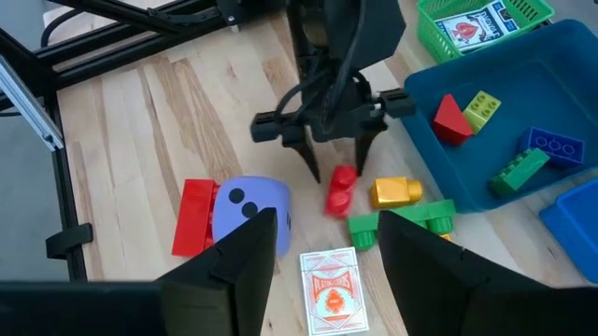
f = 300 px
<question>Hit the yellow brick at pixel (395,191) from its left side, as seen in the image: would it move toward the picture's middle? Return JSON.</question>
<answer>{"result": "no"}</answer>
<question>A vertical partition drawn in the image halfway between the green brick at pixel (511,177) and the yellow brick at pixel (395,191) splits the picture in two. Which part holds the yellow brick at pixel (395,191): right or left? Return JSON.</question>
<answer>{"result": "left"}</answer>
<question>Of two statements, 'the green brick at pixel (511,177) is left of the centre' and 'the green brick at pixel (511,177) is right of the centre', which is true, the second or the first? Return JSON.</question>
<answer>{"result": "the second"}</answer>
